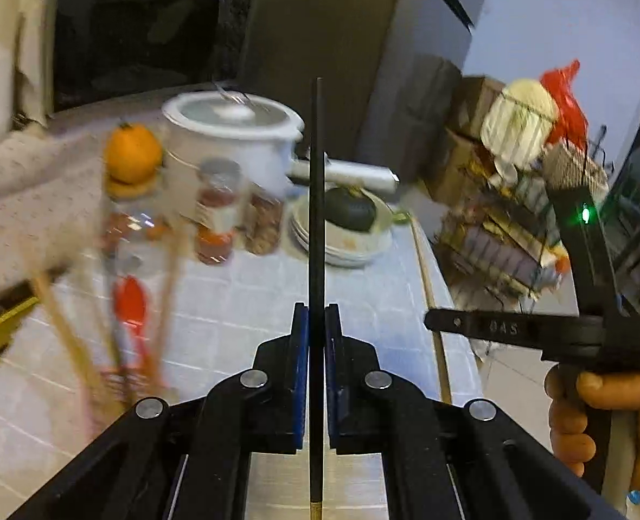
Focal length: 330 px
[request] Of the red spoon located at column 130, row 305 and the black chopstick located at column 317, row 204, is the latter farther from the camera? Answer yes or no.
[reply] no
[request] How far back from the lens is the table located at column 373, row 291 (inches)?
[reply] It's roughly 20.3in from the lens.
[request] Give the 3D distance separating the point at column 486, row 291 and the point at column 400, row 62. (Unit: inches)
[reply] I get 21.7in.
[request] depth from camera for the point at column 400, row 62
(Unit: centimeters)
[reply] Depth: 64.2cm.
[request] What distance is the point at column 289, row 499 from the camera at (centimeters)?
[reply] Looks like 25.9cm.
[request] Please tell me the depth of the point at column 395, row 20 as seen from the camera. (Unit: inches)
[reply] The camera is 23.4in from the point at column 395, row 20.
